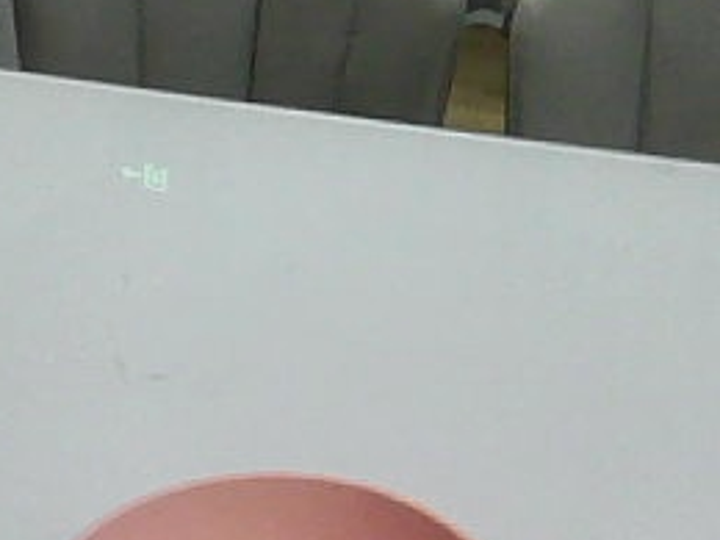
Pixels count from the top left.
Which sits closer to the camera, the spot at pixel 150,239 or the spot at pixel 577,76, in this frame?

the spot at pixel 150,239

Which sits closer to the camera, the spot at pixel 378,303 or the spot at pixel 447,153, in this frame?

the spot at pixel 378,303

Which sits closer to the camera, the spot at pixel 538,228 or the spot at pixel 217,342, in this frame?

the spot at pixel 217,342

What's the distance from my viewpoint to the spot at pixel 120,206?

around 80.3 centimetres

